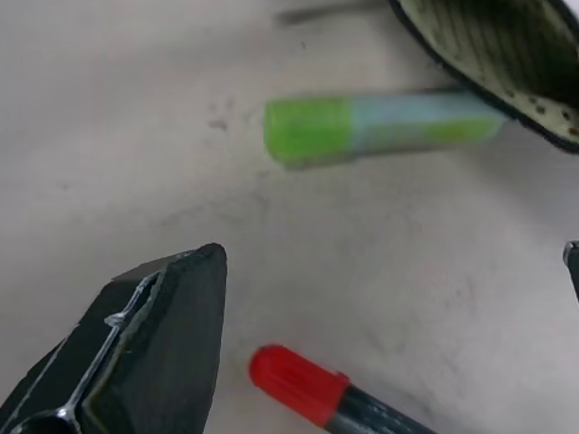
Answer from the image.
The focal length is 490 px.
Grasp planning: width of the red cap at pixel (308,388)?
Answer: Just about 14mm.
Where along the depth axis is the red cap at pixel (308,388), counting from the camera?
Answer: I'd say 143mm.
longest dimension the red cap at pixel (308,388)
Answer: I'd say 29mm.
